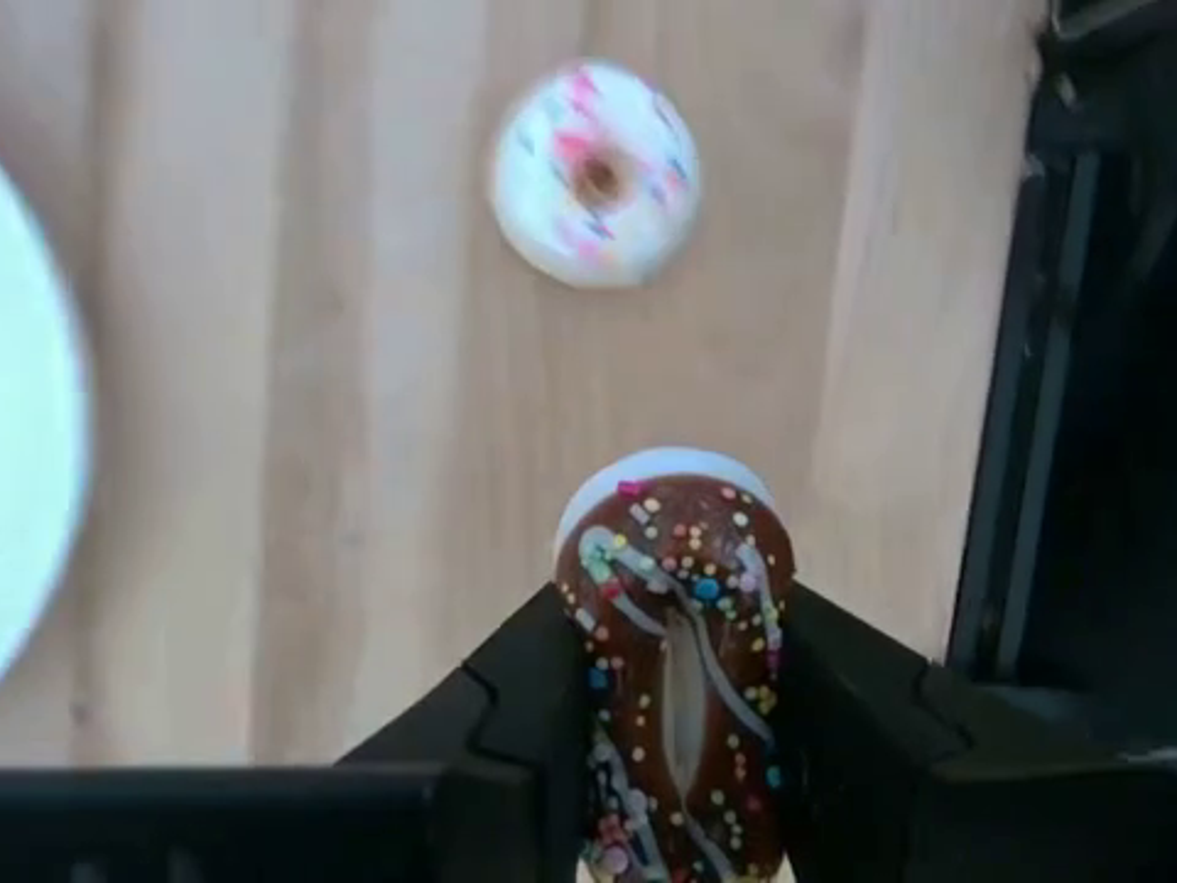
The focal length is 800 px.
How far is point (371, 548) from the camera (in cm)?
20.8
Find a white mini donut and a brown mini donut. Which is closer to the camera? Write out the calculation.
White mini donut: pixel (597, 158), depth ≈ 17.9 cm
Brown mini donut: pixel (673, 543), depth ≈ 8.4 cm
Compare the depths: 8.4 < 17.9
Closer: brown mini donut
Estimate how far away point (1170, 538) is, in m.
0.21
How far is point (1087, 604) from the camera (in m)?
0.21
